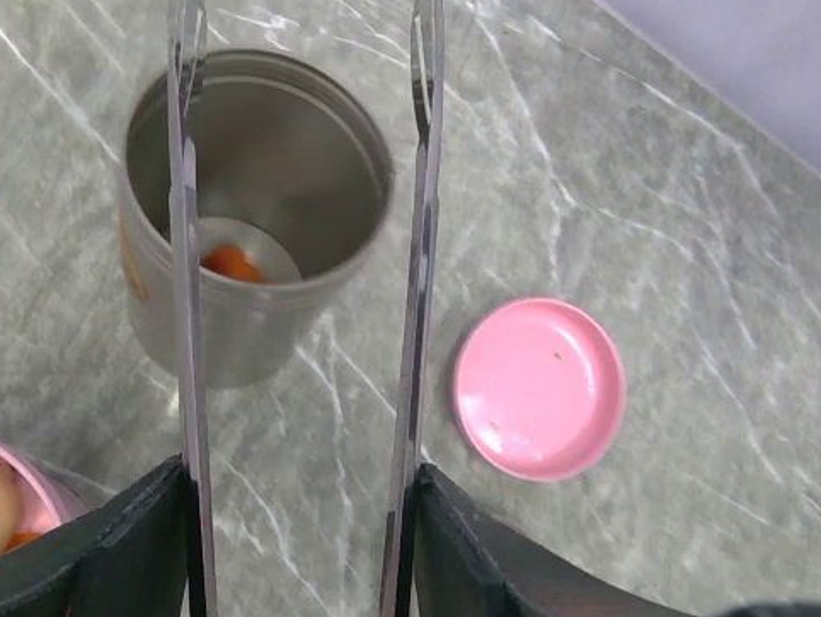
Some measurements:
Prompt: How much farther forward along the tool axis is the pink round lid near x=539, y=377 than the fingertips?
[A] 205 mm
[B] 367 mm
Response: A

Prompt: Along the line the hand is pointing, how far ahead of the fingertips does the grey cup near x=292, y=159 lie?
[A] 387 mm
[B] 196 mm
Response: B

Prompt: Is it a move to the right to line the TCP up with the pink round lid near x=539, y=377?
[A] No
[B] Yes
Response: B

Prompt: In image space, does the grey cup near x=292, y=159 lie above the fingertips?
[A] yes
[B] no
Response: A

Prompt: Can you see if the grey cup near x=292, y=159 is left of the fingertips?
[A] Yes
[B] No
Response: A

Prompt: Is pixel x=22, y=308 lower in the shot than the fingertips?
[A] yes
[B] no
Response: B

